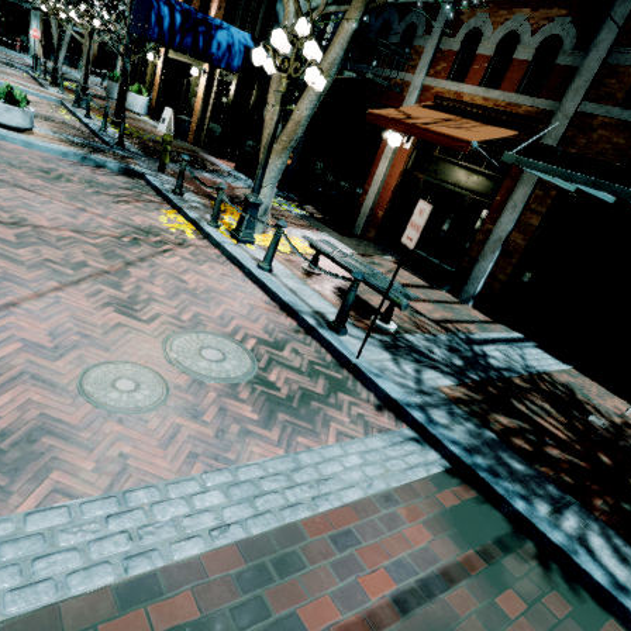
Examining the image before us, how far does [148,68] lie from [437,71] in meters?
16.8

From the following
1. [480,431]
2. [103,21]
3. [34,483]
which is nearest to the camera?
[34,483]

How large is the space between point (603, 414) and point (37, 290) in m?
7.92

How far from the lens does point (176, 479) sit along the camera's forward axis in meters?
3.12

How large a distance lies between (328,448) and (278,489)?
80 cm

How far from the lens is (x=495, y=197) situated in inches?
424

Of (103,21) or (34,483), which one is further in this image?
(103,21)

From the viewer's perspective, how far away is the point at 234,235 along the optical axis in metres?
8.48

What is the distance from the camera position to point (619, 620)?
3456 mm

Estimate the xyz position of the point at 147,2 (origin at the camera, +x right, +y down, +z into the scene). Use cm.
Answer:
(-487, -895, 1312)

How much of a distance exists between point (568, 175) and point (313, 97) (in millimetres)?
4479

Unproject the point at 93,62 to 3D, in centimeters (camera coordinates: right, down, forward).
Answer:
(-1902, -2145, 3842)

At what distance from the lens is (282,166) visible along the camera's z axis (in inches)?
358

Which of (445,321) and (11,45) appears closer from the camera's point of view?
(445,321)

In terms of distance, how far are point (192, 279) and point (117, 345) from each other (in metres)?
2.31

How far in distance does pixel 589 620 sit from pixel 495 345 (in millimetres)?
5269

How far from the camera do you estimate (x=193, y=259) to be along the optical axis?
7250mm

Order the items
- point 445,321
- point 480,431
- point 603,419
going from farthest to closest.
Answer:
point 445,321
point 603,419
point 480,431

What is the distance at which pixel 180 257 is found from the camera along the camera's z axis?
7.17 meters

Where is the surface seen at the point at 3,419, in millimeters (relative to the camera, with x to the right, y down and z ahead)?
(-2230, 742, 3043)

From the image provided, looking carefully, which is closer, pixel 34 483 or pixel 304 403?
pixel 34 483

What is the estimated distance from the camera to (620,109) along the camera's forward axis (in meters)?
8.37

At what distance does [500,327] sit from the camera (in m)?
9.57
